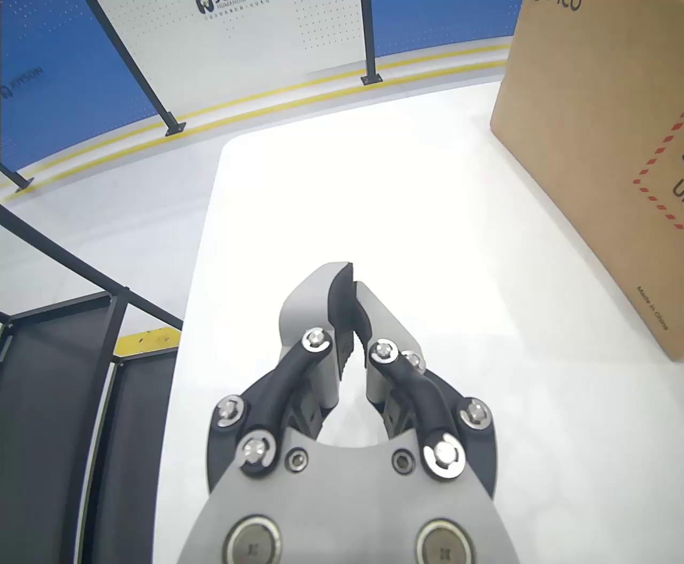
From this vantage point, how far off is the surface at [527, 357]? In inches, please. about 6.9 inches
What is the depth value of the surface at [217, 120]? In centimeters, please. about 169.4 centimeters
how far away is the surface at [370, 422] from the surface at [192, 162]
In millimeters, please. about 1843 millimeters
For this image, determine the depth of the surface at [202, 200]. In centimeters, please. about 129.3 centimeters
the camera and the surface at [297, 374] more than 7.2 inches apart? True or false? false
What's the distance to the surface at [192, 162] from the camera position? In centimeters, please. about 150.7 centimeters
